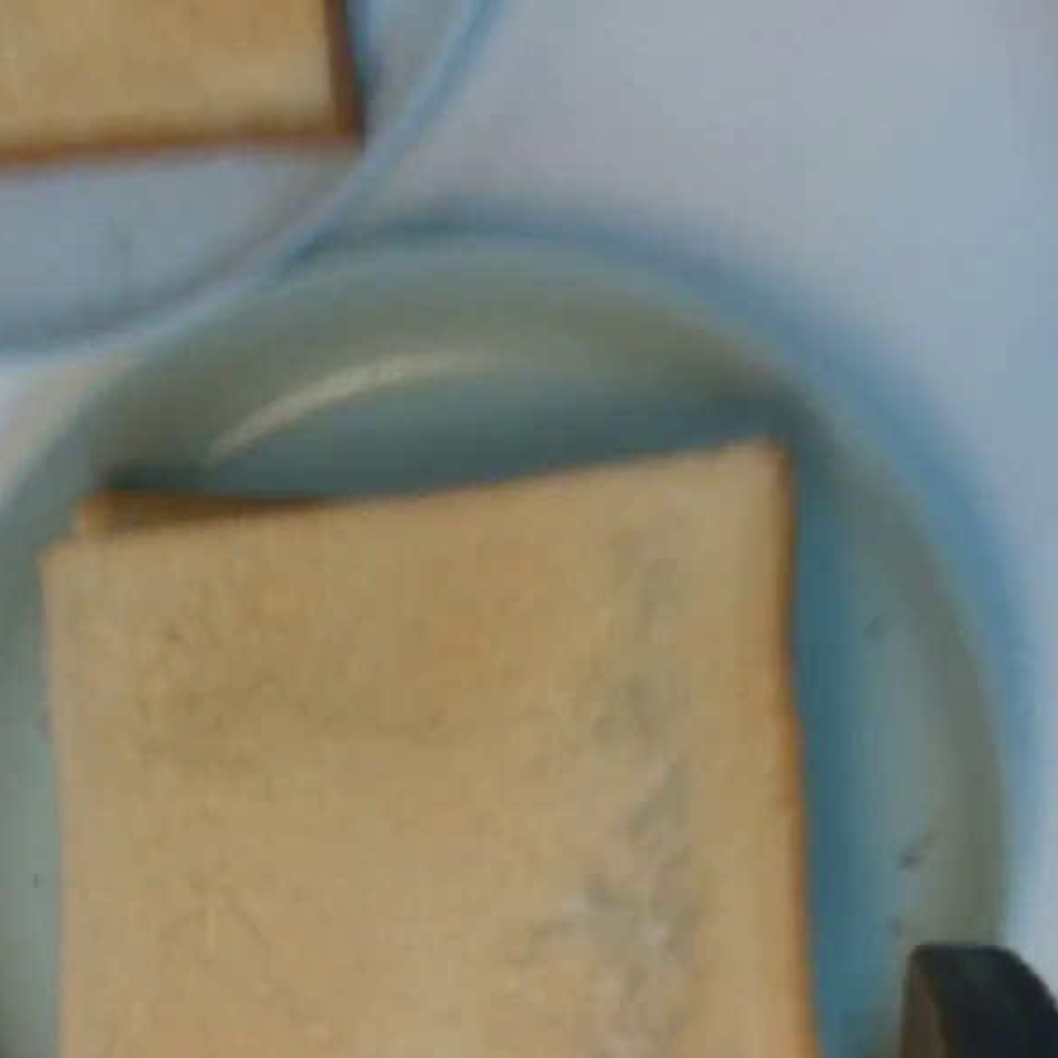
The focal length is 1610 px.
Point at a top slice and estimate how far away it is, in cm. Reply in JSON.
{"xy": [425, 861], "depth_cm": 26.4}
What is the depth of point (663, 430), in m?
0.297
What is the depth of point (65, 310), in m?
0.307
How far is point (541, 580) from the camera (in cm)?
26.6
